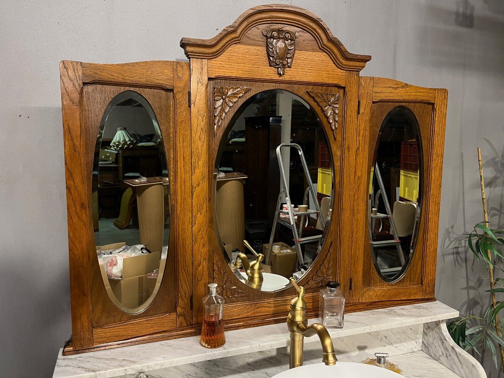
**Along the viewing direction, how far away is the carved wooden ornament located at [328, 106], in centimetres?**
174.9 cm.

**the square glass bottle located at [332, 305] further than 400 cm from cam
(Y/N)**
N.

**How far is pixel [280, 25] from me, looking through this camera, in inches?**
65.6 in.

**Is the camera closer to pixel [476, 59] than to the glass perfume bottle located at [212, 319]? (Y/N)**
N.

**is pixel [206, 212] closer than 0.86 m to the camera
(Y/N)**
N.

